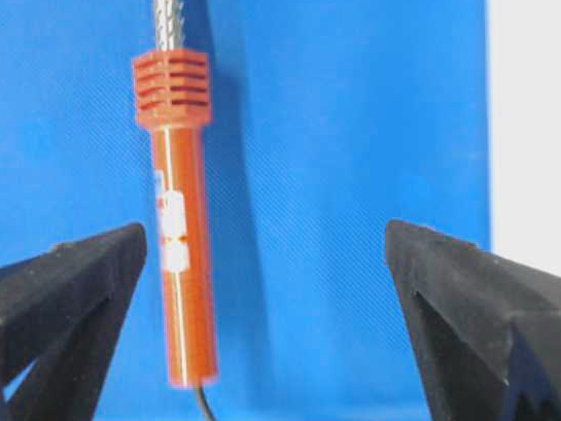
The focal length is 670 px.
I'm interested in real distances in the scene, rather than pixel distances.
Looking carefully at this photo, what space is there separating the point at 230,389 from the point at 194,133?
9.4 cm

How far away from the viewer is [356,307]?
240mm

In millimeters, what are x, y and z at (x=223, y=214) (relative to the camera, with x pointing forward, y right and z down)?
(235, -20, 1)

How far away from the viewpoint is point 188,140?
0.688 ft

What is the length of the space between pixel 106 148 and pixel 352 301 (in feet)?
0.34

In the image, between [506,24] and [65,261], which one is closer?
[65,261]

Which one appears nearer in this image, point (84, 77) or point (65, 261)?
point (65, 261)

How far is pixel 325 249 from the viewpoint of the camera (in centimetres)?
23.7

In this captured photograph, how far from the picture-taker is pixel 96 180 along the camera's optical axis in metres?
0.23

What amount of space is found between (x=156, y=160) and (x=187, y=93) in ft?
0.08

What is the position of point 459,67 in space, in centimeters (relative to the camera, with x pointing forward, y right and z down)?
(23.1, 6.1, -4.9)

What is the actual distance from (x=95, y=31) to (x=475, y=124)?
0.14 metres

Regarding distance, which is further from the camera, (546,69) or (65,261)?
(546,69)

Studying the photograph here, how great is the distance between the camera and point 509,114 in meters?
0.24

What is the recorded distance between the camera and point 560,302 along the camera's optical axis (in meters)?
0.09

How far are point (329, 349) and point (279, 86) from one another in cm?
9.5

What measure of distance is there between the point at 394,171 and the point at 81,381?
141 mm

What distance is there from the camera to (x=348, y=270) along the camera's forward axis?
0.24 metres

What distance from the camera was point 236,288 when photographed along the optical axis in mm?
238

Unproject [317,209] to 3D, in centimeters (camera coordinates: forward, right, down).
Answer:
(23.6, 1.3, 0.0)

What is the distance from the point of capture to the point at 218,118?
232 millimetres
